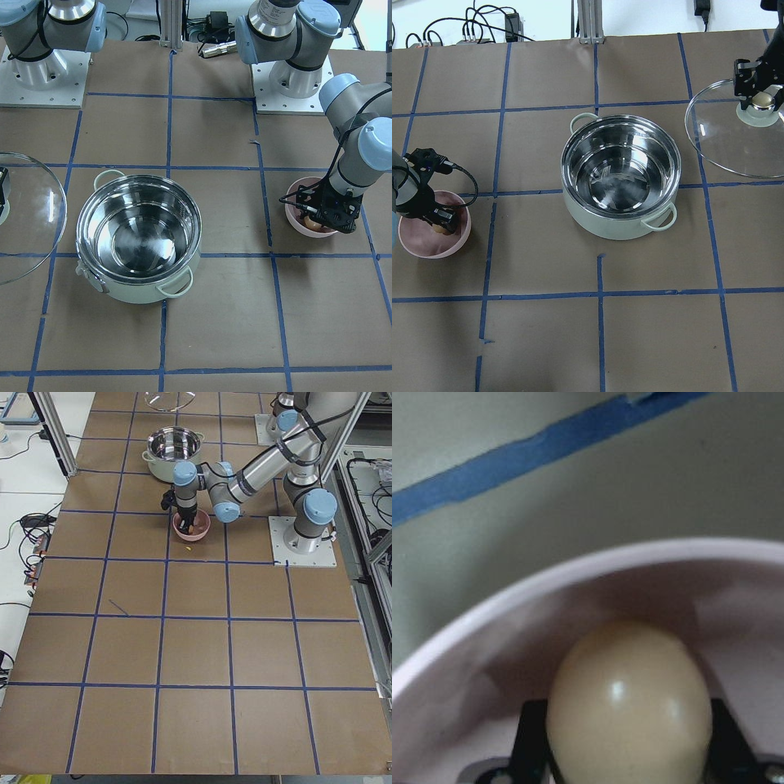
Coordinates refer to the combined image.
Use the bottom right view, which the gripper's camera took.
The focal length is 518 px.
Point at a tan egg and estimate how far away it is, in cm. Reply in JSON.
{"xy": [629, 706], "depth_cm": 12.6}
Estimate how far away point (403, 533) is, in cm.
15.2
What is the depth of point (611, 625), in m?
0.142
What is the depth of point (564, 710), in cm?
13.1
